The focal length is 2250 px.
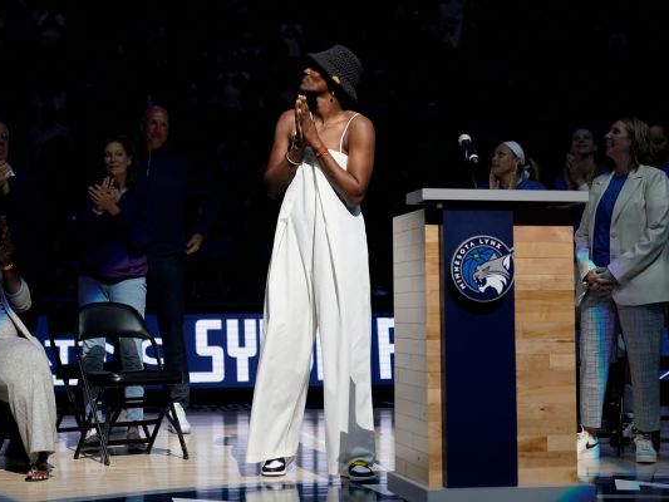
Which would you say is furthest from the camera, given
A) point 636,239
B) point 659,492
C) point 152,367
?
point 152,367

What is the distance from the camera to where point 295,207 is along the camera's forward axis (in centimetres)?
1089

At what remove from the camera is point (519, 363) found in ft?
28.2

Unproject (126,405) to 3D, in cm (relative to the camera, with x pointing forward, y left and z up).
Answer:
(1317, 122, -91)

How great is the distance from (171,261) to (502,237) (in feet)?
25.0

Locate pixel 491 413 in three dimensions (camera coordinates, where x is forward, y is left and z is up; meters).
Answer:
(8.48, -0.59, -0.61)

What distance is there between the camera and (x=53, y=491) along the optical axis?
10540 millimetres

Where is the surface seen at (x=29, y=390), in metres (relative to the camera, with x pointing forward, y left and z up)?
(11.52, 1.57, -0.72)

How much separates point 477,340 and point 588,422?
14.5 ft

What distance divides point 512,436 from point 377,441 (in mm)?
5792

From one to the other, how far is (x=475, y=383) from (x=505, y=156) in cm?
551

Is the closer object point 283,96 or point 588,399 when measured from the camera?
point 588,399

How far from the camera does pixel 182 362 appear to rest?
15799mm

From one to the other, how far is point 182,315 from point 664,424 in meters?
3.58

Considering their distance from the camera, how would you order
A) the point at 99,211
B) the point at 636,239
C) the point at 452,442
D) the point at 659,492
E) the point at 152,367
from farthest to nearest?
the point at 152,367
the point at 99,211
the point at 636,239
the point at 659,492
the point at 452,442

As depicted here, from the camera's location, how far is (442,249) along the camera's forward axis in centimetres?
843

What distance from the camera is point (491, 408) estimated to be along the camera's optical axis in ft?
27.8

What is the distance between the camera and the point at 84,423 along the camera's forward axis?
1355cm

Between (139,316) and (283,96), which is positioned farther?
(283,96)

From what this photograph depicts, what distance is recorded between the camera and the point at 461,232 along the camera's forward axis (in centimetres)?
841

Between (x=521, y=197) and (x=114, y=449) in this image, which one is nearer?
(x=521, y=197)

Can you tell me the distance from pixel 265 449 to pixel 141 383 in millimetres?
2194

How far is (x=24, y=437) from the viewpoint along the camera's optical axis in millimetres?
11468
